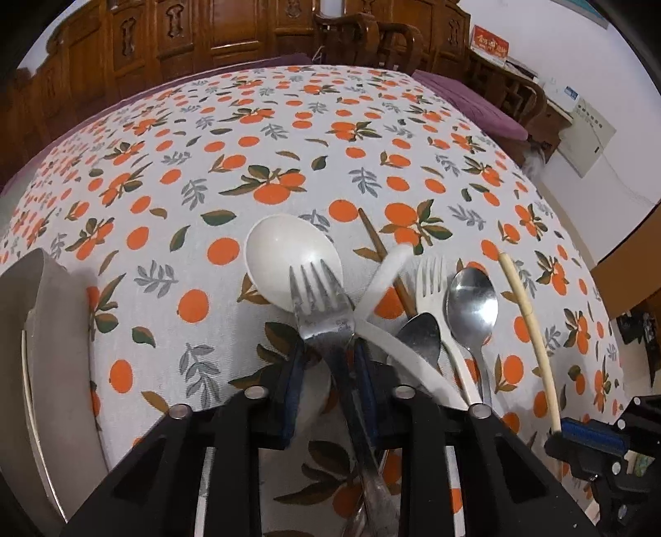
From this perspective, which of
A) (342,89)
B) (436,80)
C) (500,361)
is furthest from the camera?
(436,80)

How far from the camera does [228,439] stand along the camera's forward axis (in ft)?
0.180

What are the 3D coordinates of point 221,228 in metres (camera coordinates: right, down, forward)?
(-0.075, -0.037, 0.161)

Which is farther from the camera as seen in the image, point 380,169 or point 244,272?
point 380,169

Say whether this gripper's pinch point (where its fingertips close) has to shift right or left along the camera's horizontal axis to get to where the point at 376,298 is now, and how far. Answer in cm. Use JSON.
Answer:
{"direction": "right", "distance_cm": 2.6}

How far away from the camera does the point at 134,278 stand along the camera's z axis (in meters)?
0.137

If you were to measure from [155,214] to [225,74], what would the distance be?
1.267ft

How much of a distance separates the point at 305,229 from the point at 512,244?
187 mm

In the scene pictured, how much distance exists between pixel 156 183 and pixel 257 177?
0.099 metres

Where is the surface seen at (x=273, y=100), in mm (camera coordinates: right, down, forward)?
(-75, -239, 267)

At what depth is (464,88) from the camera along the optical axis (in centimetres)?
77.6

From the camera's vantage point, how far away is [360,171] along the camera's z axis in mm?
204

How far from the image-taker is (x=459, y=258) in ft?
0.560

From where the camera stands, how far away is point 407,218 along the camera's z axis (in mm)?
183

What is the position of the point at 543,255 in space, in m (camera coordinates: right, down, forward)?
(0.216, -0.027, 0.190)

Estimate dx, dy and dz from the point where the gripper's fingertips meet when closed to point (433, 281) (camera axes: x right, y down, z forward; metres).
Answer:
(0.068, -0.035, 0.025)

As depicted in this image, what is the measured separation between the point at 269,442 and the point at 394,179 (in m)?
0.209

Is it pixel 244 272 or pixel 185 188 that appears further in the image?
pixel 185 188

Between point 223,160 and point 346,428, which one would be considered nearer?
point 346,428

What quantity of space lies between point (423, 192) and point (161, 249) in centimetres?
21.3

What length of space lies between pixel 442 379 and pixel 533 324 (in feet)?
0.175

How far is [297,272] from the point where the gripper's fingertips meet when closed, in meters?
0.043

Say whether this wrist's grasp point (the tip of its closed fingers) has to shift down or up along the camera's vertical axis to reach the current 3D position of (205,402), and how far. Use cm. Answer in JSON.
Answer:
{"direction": "down", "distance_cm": 2.8}

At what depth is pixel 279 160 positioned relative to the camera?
0.201 meters

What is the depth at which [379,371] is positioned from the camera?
8.8cm

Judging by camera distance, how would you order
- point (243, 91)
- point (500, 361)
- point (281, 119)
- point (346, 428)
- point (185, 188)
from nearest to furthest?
point (346, 428)
point (500, 361)
point (185, 188)
point (281, 119)
point (243, 91)

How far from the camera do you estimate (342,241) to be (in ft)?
0.544
